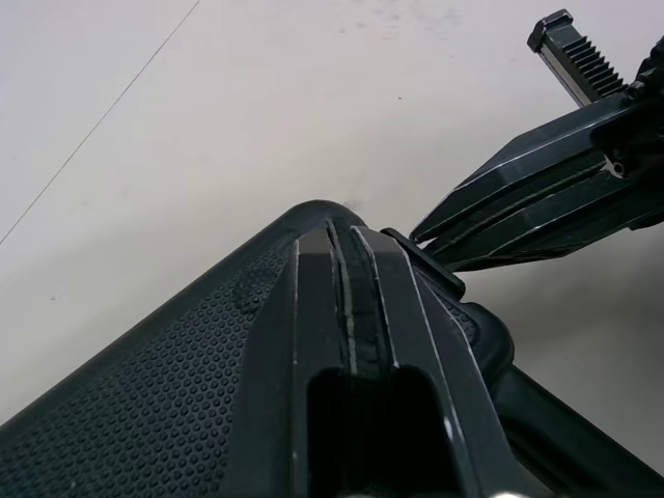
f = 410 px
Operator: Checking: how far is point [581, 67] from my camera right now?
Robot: 0.125 meters from the camera.
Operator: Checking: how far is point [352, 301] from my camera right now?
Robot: 0.064 meters from the camera.
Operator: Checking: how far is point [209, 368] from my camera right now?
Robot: 0.104 meters from the camera.
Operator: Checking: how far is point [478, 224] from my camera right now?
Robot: 0.111 meters from the camera.
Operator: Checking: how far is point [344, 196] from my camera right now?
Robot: 0.178 meters from the camera.
